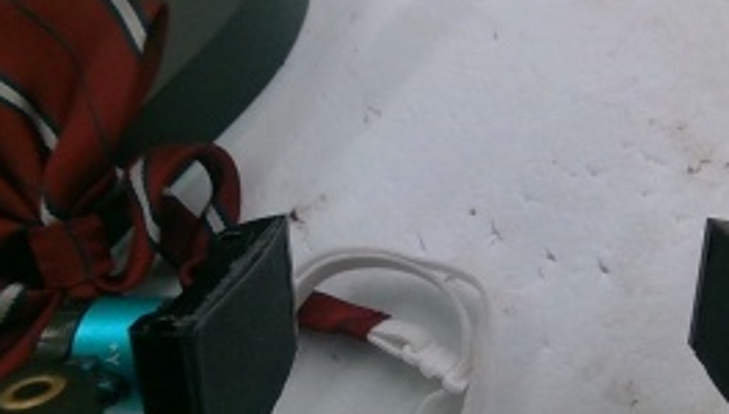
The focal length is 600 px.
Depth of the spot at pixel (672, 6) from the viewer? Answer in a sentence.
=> The camera is separated from the spot at pixel (672, 6) by 7.3 inches.
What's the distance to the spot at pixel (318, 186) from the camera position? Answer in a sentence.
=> Looking through the camera, the spot at pixel (318, 186) is about 7.3 inches away.
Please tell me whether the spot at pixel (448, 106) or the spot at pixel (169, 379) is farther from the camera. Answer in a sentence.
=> Of the spot at pixel (448, 106) and the spot at pixel (169, 379), the camera is farther from the spot at pixel (448, 106).
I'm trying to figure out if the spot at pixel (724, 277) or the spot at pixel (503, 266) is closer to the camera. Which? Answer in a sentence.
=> Comparing the spot at pixel (724, 277) with the spot at pixel (503, 266), the nearer to the camera is the spot at pixel (724, 277).
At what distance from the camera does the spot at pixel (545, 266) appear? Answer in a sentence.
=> Seen from the camera, the spot at pixel (545, 266) lies at a depth of 6.2 inches.
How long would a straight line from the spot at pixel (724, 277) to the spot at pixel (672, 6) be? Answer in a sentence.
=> The distance of the spot at pixel (724, 277) from the spot at pixel (672, 6) is about 5.1 inches.
